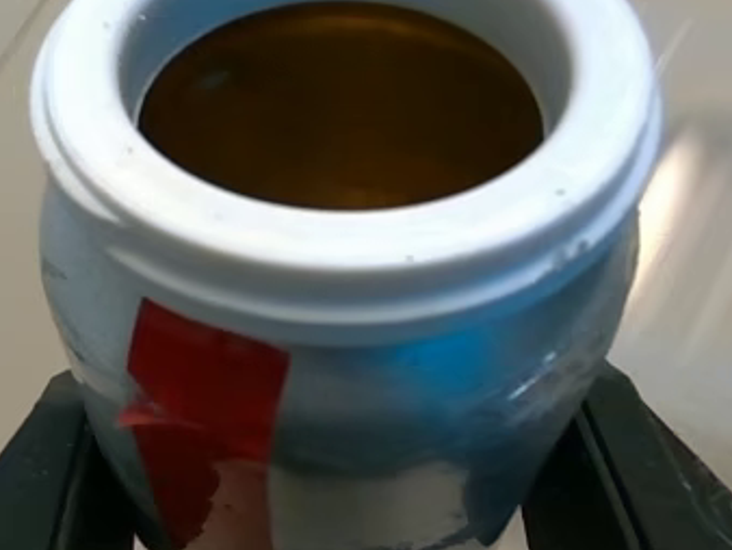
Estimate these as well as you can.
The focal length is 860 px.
Of the spot at pixel (139, 505) and the bottle seen at (345, 354), the one farther from the camera is the spot at pixel (139, 505).
The range from the camera to the spot at pixel (564, 319) is 69 mm.
Measured from the camera, the spot at pixel (5, 475) is 85 mm away.
The spot at pixel (624, 102) has a depth from the camera of 69 mm.
